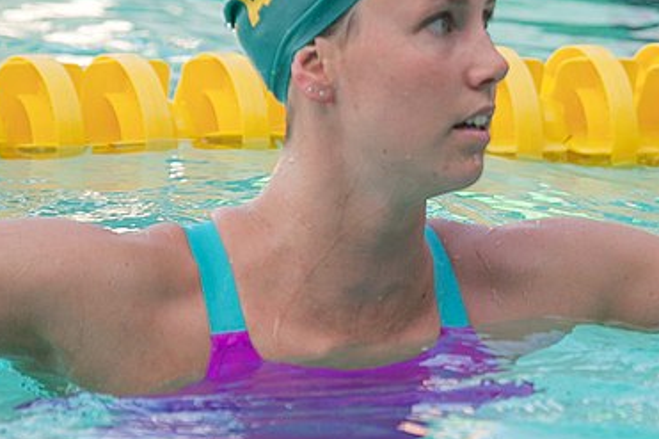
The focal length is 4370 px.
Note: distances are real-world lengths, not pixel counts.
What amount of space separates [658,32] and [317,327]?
8.21 meters

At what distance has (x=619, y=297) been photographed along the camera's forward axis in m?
7.34

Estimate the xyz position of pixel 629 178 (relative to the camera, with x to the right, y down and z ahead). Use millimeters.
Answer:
(798, -109, 11606)

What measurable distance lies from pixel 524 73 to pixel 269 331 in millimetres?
5211

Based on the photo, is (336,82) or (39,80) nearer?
(336,82)

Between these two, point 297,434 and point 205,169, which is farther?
point 205,169

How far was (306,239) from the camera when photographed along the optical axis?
6903 millimetres

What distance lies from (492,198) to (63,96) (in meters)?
1.58

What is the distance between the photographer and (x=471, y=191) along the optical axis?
36.4 ft

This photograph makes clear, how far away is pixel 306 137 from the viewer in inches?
270

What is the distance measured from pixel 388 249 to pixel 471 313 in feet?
1.41

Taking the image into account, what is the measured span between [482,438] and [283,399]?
0.33 metres

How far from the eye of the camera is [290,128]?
6.95m

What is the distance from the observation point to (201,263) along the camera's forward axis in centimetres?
700

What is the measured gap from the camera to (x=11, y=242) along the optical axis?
6.55m

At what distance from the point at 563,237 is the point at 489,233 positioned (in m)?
0.14

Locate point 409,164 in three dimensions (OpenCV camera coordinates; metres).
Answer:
(0.12, -0.08, 6.53)

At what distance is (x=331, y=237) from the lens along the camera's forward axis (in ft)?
22.5

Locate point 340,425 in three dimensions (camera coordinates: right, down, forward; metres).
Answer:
(0.02, 0.32, 6.88)

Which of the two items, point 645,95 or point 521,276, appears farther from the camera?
point 645,95

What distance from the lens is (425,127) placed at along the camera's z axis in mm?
6487
